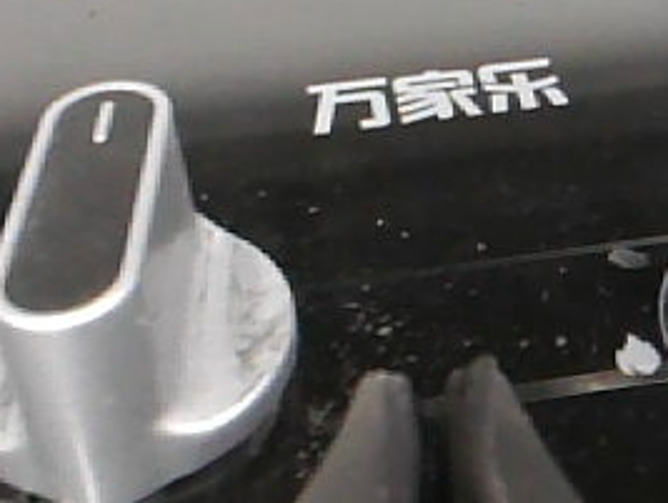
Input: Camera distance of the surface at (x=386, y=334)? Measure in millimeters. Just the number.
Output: 184
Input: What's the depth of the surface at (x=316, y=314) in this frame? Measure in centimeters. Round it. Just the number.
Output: 19
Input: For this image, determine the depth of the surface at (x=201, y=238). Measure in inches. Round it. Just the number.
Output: 6
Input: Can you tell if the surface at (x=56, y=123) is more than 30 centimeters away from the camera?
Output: No
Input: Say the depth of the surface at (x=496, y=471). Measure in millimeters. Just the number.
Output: 94
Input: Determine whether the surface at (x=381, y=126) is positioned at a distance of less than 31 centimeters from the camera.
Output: Yes
